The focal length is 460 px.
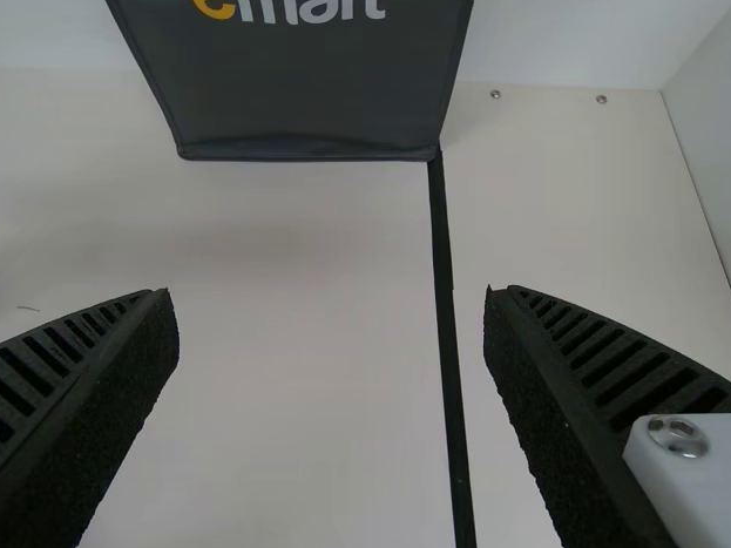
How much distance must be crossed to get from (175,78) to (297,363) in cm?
28.9

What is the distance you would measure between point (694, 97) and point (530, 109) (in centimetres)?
18.8

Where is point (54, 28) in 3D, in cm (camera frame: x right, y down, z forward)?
(-35.8, -28.2, 52.1)

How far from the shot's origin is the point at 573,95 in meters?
0.595

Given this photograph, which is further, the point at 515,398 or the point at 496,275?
the point at 496,275

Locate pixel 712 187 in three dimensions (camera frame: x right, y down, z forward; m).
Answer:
(0.395, -0.099, 0.520)

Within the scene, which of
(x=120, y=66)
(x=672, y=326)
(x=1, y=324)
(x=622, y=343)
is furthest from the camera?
(x=120, y=66)

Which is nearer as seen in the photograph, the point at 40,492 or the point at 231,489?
the point at 40,492

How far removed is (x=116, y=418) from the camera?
8.6 cm

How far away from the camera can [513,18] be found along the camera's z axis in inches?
20.22

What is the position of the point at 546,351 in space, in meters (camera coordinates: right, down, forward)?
(0.035, 0.015, 0.088)

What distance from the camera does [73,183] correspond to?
50.3 centimetres

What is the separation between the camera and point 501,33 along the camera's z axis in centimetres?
53.1

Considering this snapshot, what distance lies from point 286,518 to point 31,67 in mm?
611

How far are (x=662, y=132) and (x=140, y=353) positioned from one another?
0.671 meters

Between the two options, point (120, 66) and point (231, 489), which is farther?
point (120, 66)

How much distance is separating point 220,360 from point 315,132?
9.94 inches

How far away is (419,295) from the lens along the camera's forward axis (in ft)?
1.535

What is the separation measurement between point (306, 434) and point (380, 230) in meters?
0.220

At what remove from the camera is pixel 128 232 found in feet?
1.576

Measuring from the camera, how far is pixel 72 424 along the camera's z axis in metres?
0.072

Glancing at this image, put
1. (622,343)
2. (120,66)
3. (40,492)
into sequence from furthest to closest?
(120,66), (622,343), (40,492)

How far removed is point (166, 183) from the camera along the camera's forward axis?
1.668 ft
